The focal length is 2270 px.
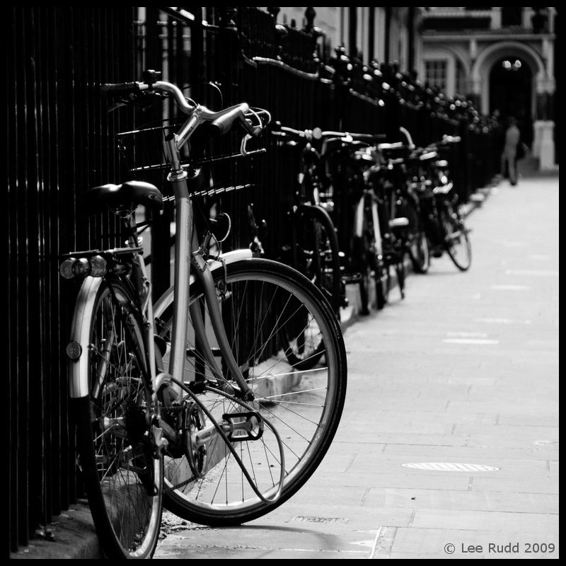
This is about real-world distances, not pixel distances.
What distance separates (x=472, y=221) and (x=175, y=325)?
32656mm

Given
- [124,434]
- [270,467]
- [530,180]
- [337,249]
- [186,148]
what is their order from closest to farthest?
[124,434]
[270,467]
[337,249]
[186,148]
[530,180]

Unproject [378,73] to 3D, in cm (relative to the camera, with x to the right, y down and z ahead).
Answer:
(88, -194, 2102)

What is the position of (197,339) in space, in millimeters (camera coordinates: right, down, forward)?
(-278, 184, 7340)

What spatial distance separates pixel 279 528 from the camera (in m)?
7.46

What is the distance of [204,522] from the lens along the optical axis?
7.25m

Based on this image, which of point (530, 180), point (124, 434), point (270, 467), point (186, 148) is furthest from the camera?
point (530, 180)

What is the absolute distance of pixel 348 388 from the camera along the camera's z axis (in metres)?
12.2

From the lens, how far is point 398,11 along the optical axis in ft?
220

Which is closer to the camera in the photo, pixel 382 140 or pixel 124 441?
pixel 124 441

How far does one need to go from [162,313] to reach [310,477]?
5.47 ft

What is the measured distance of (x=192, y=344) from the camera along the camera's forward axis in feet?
26.5

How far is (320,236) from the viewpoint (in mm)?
12953

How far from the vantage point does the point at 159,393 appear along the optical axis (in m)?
6.50

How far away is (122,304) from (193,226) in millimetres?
1021

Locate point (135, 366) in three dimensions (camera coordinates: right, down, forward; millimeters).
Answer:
(-419, 236, 6445)

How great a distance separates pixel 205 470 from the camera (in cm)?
706

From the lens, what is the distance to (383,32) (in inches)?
2514

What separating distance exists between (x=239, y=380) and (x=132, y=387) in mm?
976

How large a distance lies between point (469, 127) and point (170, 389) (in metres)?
42.8

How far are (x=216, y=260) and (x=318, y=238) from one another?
563cm

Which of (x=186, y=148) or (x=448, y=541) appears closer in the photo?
(x=448, y=541)

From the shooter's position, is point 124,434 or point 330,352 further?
point 330,352
